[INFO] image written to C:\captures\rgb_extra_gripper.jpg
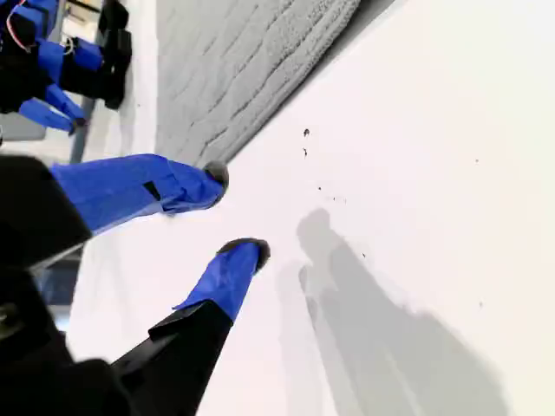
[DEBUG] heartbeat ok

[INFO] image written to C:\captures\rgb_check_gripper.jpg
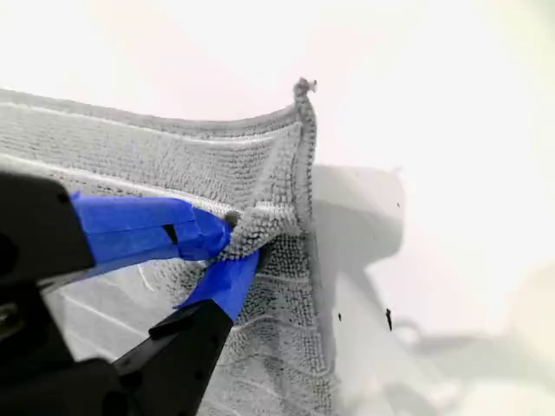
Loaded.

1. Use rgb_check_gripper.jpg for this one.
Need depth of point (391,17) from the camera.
14 cm or so.
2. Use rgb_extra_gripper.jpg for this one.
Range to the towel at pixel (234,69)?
The camera is 23 cm from the towel at pixel (234,69).
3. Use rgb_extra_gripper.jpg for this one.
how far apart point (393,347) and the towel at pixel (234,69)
Estimated: 17 cm.
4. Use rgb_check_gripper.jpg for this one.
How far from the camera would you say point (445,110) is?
The depth is 14 cm.
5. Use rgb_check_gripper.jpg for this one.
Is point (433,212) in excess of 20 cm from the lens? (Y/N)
N
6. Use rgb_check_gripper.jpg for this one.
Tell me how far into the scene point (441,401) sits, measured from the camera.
It's 16 cm away.
